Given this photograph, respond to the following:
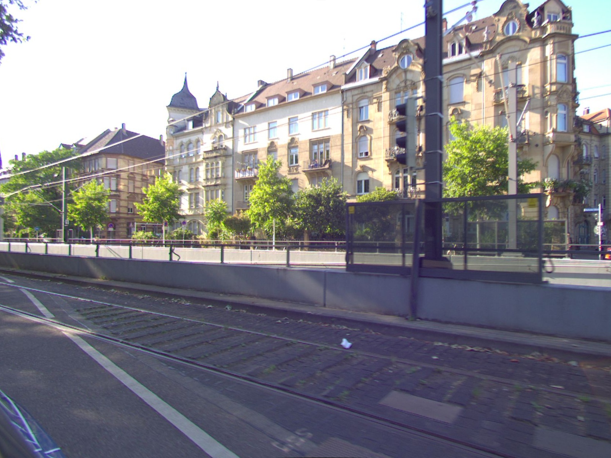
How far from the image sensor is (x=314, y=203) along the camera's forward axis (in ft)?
107

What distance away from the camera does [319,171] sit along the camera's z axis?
1533 inches

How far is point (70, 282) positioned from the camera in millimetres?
12020

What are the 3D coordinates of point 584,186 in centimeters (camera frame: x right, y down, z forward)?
(2796, -421, 3693)

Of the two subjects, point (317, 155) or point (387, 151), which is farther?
point (317, 155)

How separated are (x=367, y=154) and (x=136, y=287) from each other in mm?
35722

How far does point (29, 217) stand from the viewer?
195 feet

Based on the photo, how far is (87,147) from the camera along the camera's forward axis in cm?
7626

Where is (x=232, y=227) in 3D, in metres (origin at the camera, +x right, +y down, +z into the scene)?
(-7.42, -0.15, 39.51)

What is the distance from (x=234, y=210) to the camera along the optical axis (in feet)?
157

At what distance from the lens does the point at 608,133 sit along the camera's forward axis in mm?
54067

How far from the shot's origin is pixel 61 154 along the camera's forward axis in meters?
72.1

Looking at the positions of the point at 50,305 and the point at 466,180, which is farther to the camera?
the point at 466,180

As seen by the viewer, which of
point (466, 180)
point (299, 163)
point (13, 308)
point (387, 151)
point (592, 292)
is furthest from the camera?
point (299, 163)

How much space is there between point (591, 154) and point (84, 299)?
2637 inches

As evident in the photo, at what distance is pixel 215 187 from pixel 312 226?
67.6 feet

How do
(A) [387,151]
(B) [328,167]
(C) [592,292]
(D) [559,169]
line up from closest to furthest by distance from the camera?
(C) [592,292] → (D) [559,169] → (A) [387,151] → (B) [328,167]

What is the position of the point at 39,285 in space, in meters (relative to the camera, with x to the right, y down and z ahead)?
(-8.39, 1.74, 12.44)

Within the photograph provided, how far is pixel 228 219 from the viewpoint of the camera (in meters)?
41.2

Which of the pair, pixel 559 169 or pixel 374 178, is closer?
pixel 559 169

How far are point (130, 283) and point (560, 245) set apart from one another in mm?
10381

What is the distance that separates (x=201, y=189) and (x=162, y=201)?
42.9ft

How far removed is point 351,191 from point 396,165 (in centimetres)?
532
